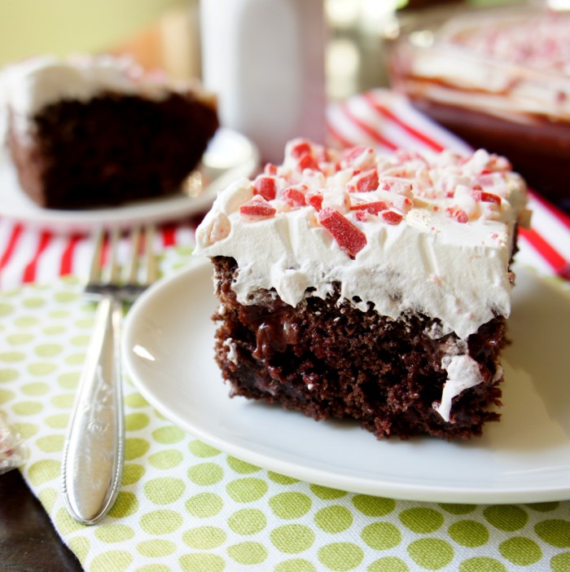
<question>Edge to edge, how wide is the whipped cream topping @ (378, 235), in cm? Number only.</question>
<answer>7.4</answer>
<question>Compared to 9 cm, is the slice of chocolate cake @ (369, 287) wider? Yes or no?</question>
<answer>No</answer>
